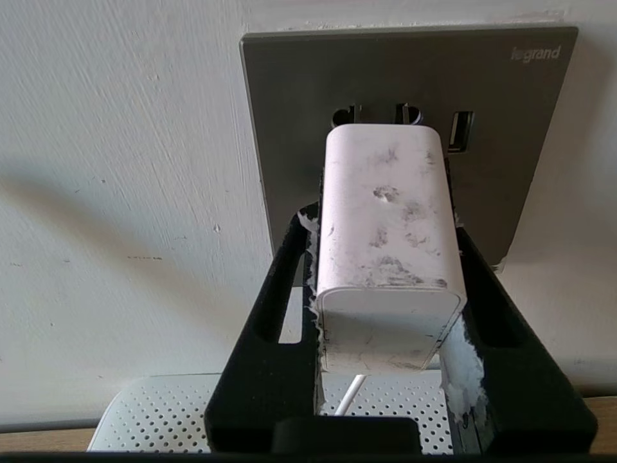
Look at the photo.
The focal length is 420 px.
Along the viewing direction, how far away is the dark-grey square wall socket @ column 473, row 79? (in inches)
About 4.4 inches.
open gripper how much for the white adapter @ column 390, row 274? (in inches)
About 1.1 inches.
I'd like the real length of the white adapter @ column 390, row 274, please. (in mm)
About 63 millimeters.
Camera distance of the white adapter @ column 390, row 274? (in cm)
About 8.5 centimeters.
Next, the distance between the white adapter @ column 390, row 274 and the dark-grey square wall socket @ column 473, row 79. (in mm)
About 62 millimeters.
